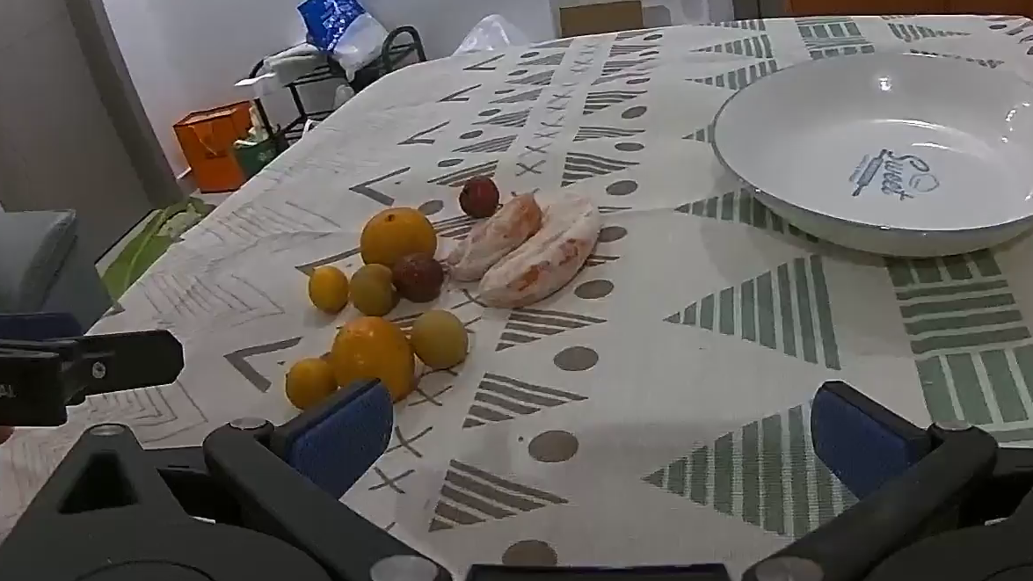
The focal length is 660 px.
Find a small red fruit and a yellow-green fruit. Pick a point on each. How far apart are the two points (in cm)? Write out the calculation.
Small red fruit: pixel (479, 199), depth ≈ 38.8 cm
Yellow-green fruit: pixel (440, 338), depth ≈ 28.0 cm
Difference across the image ≈ 6.5 cm
Depth difference = 38.8 - 28.0 = 10.8 cm
Total distance = √(difference across the image² + depth difference²) = √(6.5² + 10.8²) = 12.6 cm
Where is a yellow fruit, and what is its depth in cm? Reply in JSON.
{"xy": [371, 346], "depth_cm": 26.4}
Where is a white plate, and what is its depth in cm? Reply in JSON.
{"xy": [909, 156], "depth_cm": 35.0}
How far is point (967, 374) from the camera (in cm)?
22.2
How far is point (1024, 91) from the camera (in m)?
0.33
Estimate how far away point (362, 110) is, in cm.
62.5
